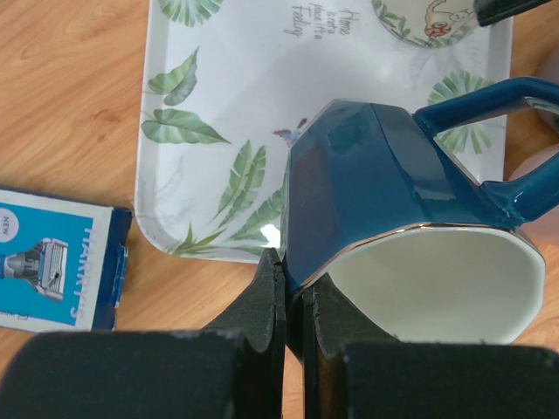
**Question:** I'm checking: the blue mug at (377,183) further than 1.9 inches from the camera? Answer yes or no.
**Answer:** yes

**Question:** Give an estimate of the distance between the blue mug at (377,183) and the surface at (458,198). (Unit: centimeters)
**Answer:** 2.3 centimeters

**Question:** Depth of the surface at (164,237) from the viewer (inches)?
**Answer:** 13.1 inches

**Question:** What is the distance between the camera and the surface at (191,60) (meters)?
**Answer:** 0.339 meters

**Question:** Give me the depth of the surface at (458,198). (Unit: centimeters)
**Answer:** 10.3 centimeters

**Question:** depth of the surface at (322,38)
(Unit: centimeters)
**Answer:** 32.9 centimeters

